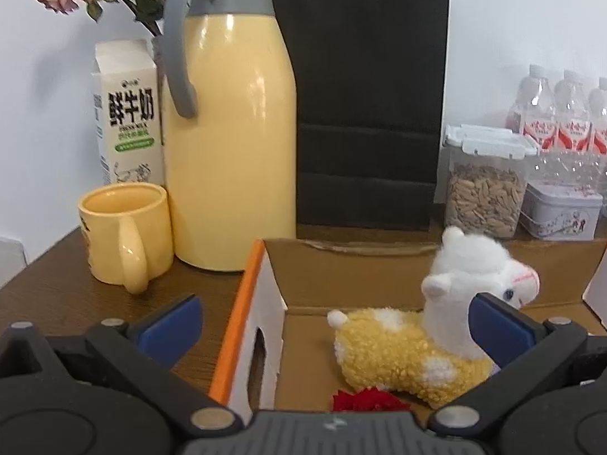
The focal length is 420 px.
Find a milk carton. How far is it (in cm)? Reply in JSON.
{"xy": [126, 86], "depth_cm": 43.5}
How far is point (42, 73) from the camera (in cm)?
60.3
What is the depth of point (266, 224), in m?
0.409
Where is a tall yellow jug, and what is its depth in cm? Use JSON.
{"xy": [228, 91], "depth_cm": 35.5}
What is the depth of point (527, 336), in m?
0.101
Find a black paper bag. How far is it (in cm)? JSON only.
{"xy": [365, 35], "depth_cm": 47.1}
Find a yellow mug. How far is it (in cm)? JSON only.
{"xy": [126, 222], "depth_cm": 33.5}
